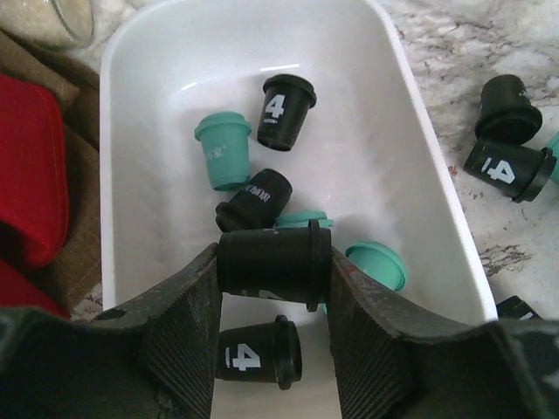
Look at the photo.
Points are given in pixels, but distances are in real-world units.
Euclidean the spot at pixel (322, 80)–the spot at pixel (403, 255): 0.136 meters
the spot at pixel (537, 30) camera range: 0.265 meters
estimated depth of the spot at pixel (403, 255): 0.202 meters
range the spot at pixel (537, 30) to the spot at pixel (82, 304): 0.383 meters
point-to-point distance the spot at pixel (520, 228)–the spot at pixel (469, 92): 0.104 meters
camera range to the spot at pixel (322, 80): 0.248 meters
